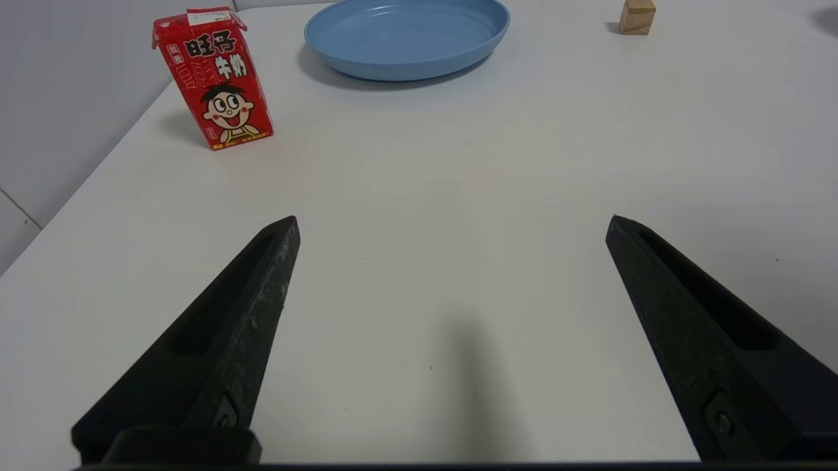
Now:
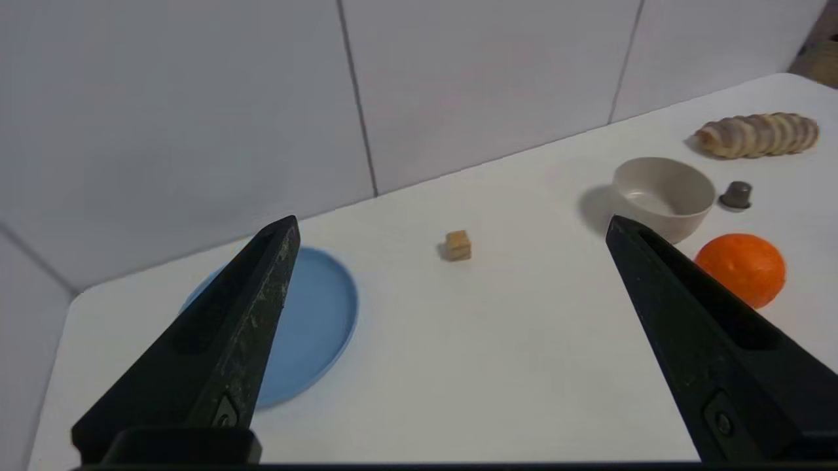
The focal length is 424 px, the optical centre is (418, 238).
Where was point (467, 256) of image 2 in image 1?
[645, 31]
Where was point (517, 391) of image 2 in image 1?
[686, 129]
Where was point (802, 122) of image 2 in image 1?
out of view
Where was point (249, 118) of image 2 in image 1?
out of view
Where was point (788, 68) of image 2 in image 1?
out of view
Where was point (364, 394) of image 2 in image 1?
[492, 99]
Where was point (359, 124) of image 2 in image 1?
out of view
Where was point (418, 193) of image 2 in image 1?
out of view
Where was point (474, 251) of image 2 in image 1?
[656, 33]
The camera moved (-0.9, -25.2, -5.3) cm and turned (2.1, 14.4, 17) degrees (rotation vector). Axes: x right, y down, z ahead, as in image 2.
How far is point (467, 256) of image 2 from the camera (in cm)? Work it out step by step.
In image 1: (645, 31)
Lens distortion: small
With the camera's turn undone = (645, 31) rotated by (-2.1, -14.4, -17) degrees = (461, 28)
Shift in y = 28 − 256 = -228 px
Pixels from centre = 28 − 238 = -210 px
Depth = (focal length × move down − pixels from centre × move ahead) ÷ shift = (424 × (-25.2) − (-210) × (-5.3)) ÷ (-228) = (-10684.8 − 1113) ÷ (-228) = -11797.8 ÷ (-228) = 51.7 cm
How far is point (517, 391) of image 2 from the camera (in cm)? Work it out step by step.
In image 1: (686, 129)
Lens distortion: small
With the camera's turn undone = (686, 129) rotated by (-2.1, -14.4, -17) degrees = (520, 105)
Shift in y = 105 − 391 = -286 px
Pixels from centre = 105 − 238 = -133 px
Depth = (focal length × move down − pixels from centre × move ahead) ÷ shift = (424 × (-25.2) − (-133) × (-5.3)) ÷ (-286) = (-10684.8 − 704.9) ÷ (-286) = -11389.7 ÷ (-286) = 39.8 cm
